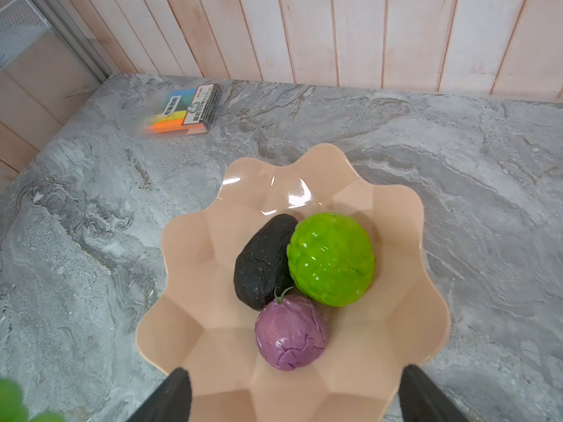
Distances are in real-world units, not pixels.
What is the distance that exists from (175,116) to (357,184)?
0.346m

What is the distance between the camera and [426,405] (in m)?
0.079

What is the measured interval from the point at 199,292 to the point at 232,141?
0.235 m

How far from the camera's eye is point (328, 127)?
0.396 m

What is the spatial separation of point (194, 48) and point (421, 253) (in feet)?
1.731

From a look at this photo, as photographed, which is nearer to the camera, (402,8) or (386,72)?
(402,8)

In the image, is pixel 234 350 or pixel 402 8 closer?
pixel 234 350

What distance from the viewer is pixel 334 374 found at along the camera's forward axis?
221mm

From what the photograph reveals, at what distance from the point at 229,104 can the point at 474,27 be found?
1.159 feet

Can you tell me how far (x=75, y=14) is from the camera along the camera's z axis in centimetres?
60.3

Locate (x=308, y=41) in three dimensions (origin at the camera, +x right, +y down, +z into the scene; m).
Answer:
(0.043, -0.239, 0.436)

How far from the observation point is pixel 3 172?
22.86 inches

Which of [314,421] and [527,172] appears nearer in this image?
[314,421]

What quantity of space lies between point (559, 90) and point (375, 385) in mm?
387

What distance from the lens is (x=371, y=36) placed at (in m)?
0.387

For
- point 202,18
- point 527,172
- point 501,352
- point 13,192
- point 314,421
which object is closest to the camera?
point 314,421

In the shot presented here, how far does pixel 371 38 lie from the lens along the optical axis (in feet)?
1.273

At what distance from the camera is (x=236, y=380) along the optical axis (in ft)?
0.760

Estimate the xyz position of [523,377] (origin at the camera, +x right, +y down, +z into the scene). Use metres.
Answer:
(0.187, 0.119, 0.203)

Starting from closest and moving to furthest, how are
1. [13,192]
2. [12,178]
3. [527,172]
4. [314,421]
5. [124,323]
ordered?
[314,421] < [527,172] < [124,323] < [13,192] < [12,178]

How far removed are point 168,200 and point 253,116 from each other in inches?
6.91

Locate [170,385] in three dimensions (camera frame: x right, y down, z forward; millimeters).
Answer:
(-30, 44, 77)

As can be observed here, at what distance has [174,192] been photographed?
42.0cm
